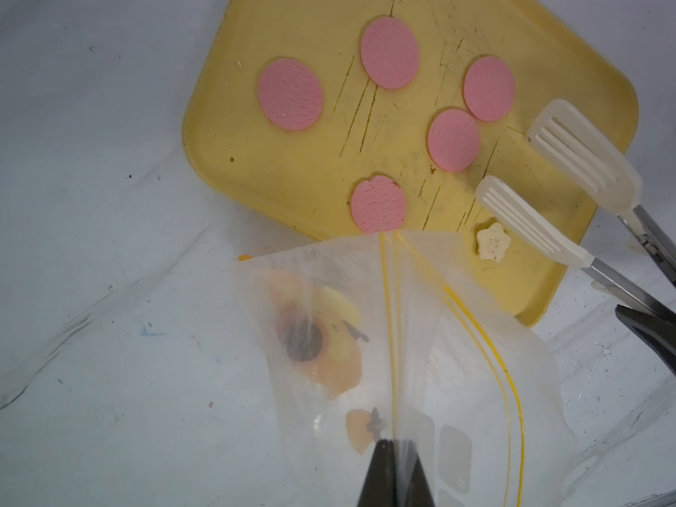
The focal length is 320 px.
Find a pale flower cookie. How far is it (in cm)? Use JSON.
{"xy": [494, 241], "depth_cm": 26.4}
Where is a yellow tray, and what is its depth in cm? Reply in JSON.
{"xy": [294, 174], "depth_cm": 22.6}
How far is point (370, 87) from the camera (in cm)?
22.6
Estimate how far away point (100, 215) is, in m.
0.21
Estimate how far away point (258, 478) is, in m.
0.27
